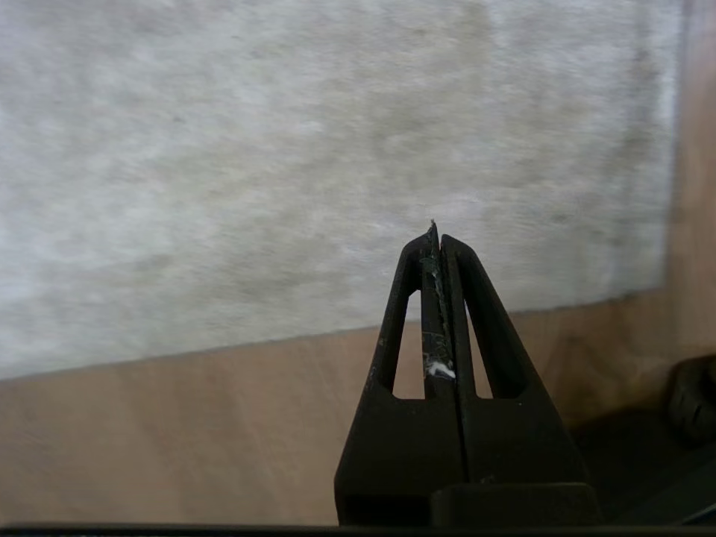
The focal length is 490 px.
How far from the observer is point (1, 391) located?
0.623m

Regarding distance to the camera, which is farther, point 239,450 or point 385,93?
point 239,450

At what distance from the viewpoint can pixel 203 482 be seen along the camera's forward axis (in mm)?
656

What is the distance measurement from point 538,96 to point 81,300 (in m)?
0.508

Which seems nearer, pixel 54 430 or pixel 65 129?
pixel 65 129

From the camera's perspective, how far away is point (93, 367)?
1.941ft

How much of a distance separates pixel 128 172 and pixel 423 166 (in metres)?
0.279

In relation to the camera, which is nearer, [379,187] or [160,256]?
[379,187]

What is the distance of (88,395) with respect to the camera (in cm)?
61.4

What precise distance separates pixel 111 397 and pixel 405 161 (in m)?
0.458

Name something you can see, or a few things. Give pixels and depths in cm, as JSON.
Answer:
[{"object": "floor", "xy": [142, 432], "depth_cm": 63.0}, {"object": "rug", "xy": [253, 163], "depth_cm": 46.1}]

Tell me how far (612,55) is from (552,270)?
19.5 cm

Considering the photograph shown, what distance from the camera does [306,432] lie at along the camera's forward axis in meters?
0.599

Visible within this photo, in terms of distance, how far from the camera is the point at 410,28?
1.315ft

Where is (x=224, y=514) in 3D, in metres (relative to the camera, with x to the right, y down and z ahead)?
(-0.182, 0.339, 0.677)

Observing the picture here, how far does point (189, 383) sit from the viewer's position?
0.587 m

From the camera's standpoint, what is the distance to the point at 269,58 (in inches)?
16.66

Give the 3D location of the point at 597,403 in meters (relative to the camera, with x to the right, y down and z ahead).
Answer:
(0.281, 0.158, 0.544)
